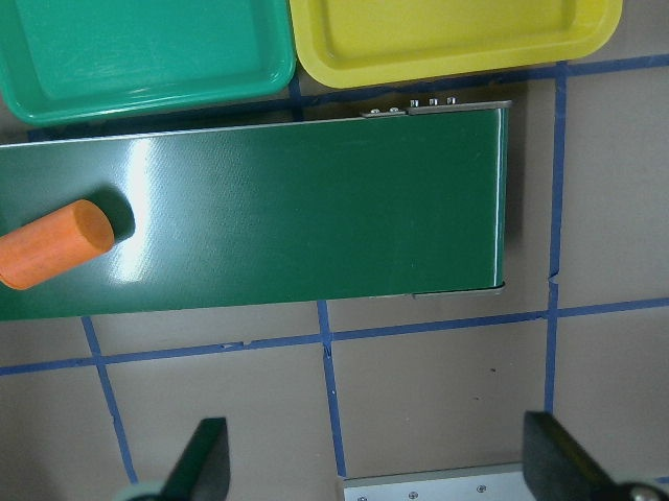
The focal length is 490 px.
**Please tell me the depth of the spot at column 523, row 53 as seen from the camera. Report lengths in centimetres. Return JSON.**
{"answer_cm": 39.8}

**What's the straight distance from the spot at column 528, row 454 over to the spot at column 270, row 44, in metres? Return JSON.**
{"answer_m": 0.381}

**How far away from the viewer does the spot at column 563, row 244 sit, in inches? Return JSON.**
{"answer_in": 19.0}

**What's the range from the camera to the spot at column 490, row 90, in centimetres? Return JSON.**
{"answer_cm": 43.5}

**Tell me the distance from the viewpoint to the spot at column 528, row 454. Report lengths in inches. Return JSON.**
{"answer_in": 5.6}

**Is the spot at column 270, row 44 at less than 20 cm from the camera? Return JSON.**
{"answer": false}

